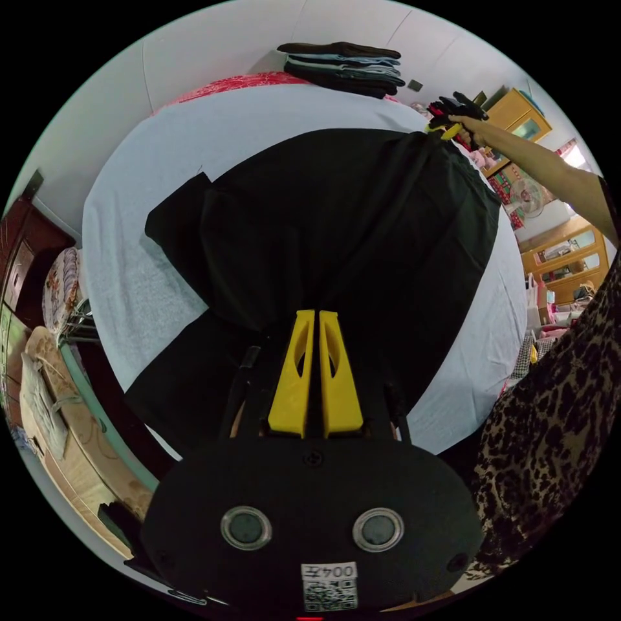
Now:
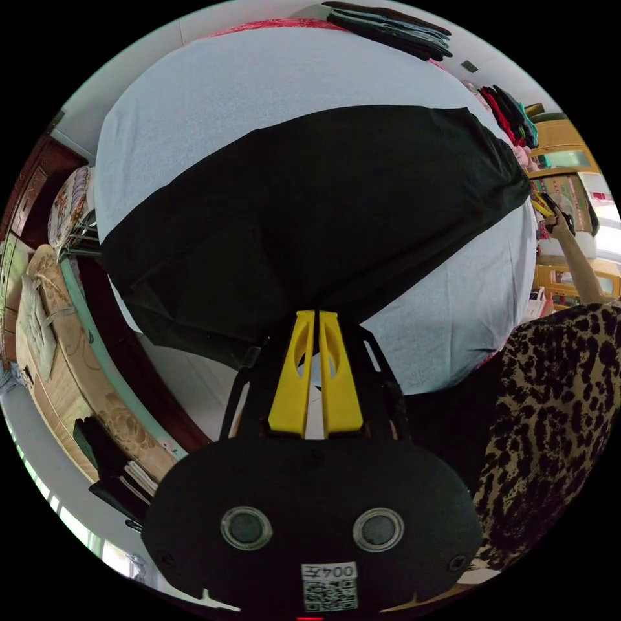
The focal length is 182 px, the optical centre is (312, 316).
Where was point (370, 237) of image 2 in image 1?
[400, 349]
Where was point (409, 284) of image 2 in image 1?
[434, 372]
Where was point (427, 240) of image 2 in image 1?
[442, 326]
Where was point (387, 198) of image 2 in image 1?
[407, 303]
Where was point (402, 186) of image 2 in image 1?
[416, 283]
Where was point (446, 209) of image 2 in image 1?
[451, 284]
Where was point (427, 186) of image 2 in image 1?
[434, 270]
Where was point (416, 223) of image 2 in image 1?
[432, 315]
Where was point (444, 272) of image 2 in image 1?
[458, 344]
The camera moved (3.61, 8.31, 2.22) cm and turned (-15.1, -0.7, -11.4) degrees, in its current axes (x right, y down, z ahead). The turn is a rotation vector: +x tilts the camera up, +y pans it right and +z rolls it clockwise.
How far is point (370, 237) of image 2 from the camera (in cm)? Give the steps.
Same point in image 1: (400, 349)
Lens distortion: too large to triangulate
Depth ≈ 16.5 cm
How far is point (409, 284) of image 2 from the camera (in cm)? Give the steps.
Same point in image 1: (434, 372)
Lens distortion: too large to triangulate
Depth ≈ 18.6 cm
